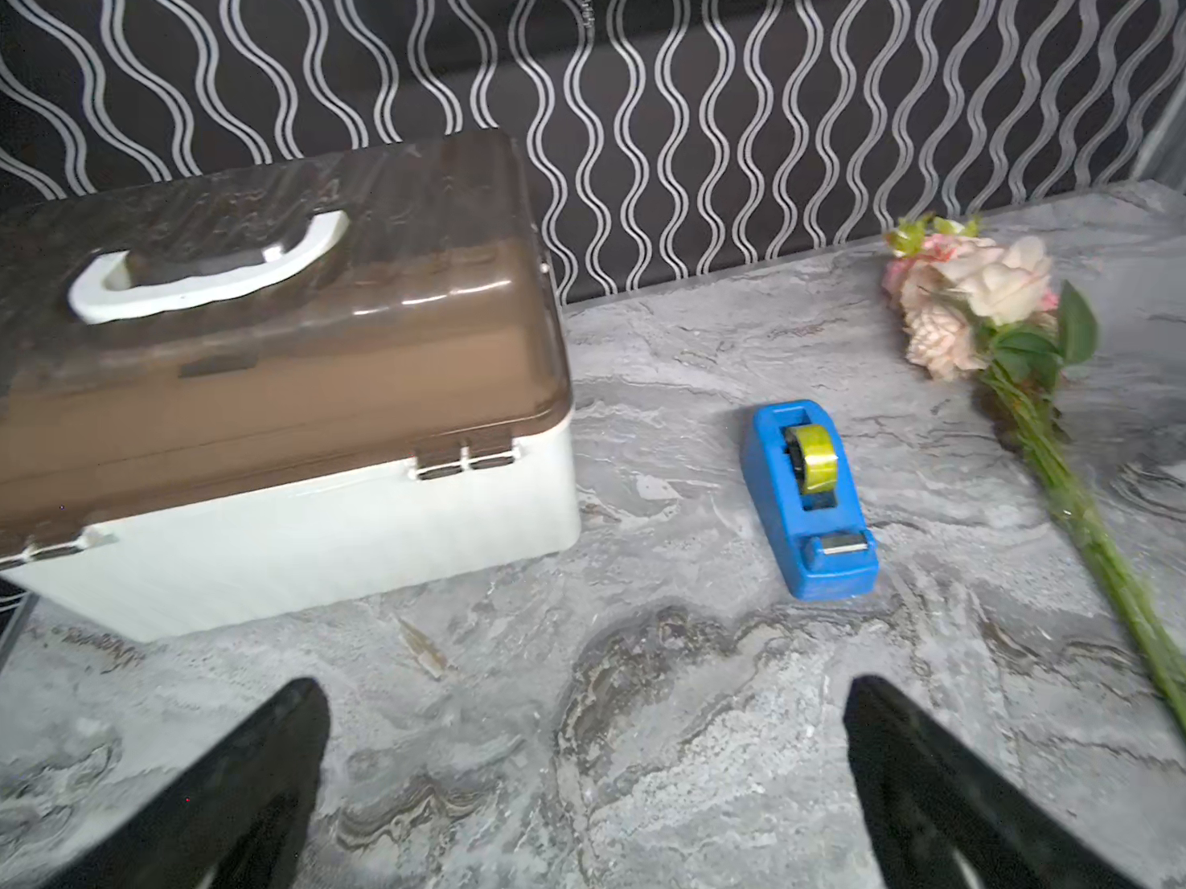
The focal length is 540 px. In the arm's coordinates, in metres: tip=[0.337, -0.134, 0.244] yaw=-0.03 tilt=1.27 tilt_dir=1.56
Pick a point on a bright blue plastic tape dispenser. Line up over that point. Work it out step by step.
Bright blue plastic tape dispenser: at (797, 472)
Going straight down, the gripper lands at: (630, 882)
Offset right in the image ≈ 0.120 m
Offset up in the image ≈ 0.186 m
Image right, in the arm's axes = (cos(yaw), sin(yaw)) = (cos(-0.03), sin(-0.03)) = (1.000, -0.030)
Image up, in the arm's axes = (-sin(yaw), cos(yaw)) = (0.030, 1.000)
Move = offset right × image right + offset up × image up = 0.120 × (1.000, -0.030) + 0.186 × (0.030, 1.000) = (0.126, 0.182) m
Goal = tip + move = (0.337, -0.134) + (0.126, 0.182) = (0.463, 0.048) m
Distance to move = √(0.126² + 0.182²) = 0.221 m
Lined up already (within 0.02 m)? 0.221 ≥ 0.02, so no
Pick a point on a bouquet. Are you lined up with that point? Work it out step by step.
Bouquet: at (990, 321)
Going straight down, the gripper lands at: (630, 882)
Offset right in the image ≈ 0.291 m
Offset up in the image ≈ 0.296 m
Image right, in the arm's axes = (cos(yaw), sin(yaw)) = (cos(-0.03), sin(-0.03)) = (1.000, -0.030)
Image up, in the arm's axes = (-sin(yaw), cos(yaw)) = (0.030, 1.000)
Move = offset right × image right + offset up × image up = 0.291 × (1.000, -0.030) + 0.296 × (0.030, 1.000) = (0.300, 0.287) m
Goal = tip + move = (0.337, -0.134) + (0.300, 0.287) = (0.637, 0.153) m
Distance to move = √(0.300² + 0.287²) = 0.415 m
Lined up (within 0.02 m)? 0.415 ≥ 0.02, so no
